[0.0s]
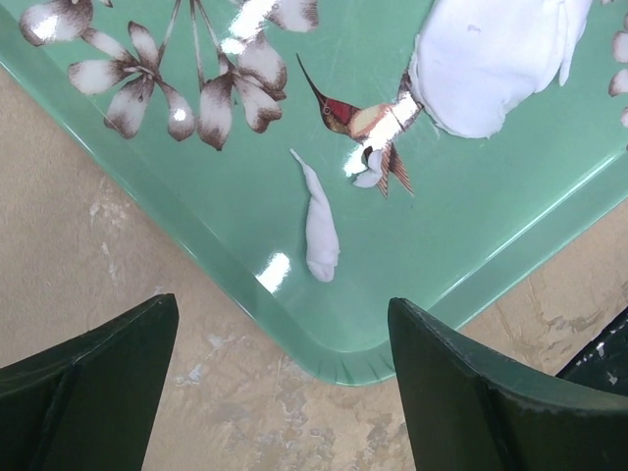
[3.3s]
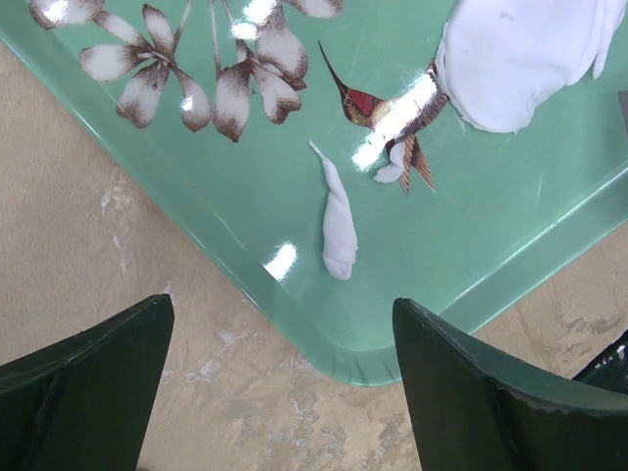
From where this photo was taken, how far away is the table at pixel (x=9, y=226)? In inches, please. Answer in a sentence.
That's 6.8 inches.

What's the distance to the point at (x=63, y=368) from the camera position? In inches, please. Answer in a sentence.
It's 3.2 inches away.

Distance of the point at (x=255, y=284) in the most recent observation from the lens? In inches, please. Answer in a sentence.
Its depth is about 7.8 inches.

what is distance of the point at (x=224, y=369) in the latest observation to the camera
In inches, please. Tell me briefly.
8.6 inches.

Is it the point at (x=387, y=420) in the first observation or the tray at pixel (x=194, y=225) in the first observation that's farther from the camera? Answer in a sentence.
The point at (x=387, y=420) in the first observation is farther.

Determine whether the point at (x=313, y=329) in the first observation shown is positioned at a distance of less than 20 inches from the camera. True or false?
True.

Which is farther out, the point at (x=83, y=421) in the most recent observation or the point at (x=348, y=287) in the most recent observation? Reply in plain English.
The point at (x=348, y=287) in the most recent observation, by depth.

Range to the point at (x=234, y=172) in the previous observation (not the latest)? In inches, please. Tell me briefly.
Roughly 7.5 inches.

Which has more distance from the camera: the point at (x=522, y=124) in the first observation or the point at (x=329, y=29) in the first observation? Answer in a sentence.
The point at (x=522, y=124) in the first observation is further away.

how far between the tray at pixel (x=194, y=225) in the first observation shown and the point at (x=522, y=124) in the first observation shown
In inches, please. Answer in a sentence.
It comes to 6.7 inches.

